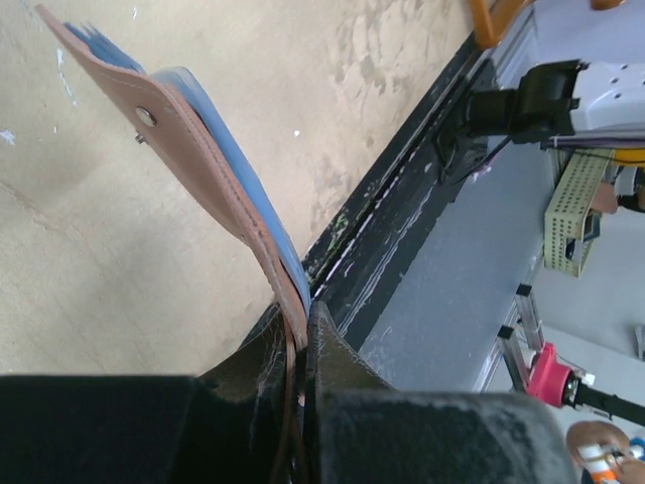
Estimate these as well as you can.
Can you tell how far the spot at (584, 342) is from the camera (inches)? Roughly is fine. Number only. 101
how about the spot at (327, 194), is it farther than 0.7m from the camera No.
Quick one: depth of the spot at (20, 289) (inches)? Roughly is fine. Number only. 9
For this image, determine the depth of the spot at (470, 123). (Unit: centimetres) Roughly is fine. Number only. 55
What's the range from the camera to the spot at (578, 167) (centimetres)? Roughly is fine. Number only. 97
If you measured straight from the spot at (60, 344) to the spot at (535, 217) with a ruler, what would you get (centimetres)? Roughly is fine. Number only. 92
